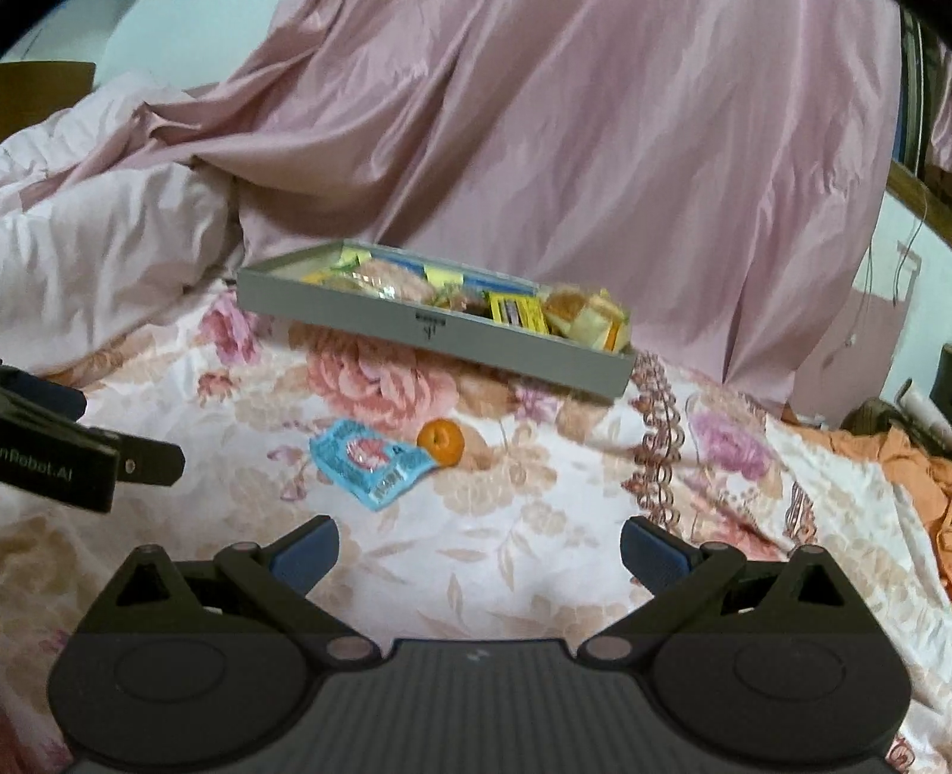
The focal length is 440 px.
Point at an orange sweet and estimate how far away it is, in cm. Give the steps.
Position in the image: (441, 436)
Edge pixels: (425, 424), (461, 456)
Apparent size = sqrt((461 - 425)^2 + (456 - 424)^2) = 48 px
True size: about 3.5 cm
Distance = focal length * true size / apparent size = 440 * 3.5 / 48 = 32.1 cm
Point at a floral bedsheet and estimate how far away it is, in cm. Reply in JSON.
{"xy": [504, 544], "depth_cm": 27.2}
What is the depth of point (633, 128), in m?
0.493
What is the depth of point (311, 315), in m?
0.328
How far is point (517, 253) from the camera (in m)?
0.617
